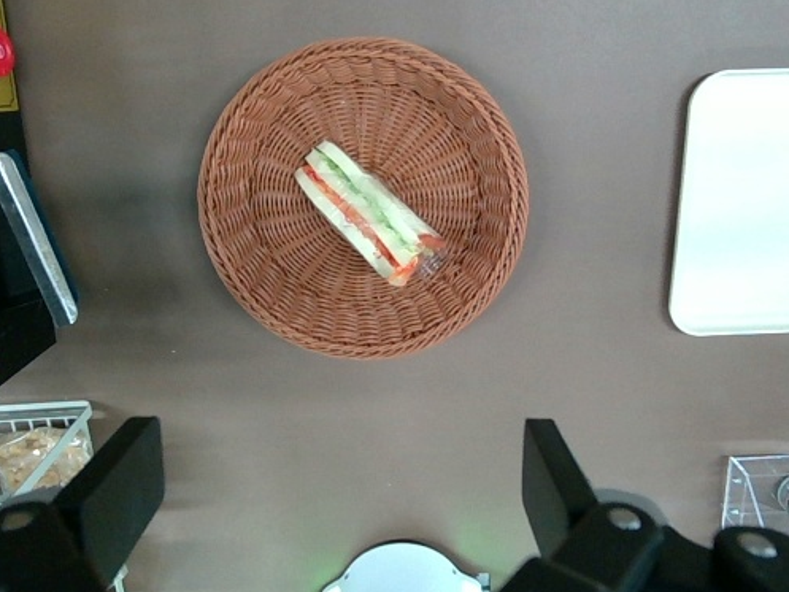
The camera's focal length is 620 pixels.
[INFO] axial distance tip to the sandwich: 35 cm
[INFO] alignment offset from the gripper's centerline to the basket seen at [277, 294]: left 10 cm and down 8 cm
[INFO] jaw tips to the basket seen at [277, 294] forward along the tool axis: 42 cm
